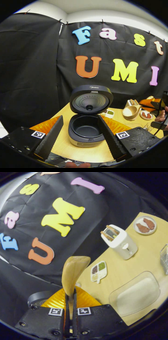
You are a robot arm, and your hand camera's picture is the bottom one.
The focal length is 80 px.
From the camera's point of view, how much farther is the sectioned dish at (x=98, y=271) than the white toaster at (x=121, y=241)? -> Roughly 24.5 cm.
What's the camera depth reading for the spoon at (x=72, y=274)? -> Roughly 9.5 cm.
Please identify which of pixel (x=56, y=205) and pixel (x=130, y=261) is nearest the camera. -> Pixel (x=130, y=261).
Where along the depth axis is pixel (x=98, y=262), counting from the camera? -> Roughly 65.7 cm.
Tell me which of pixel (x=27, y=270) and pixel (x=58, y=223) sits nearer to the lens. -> Pixel (x=58, y=223).
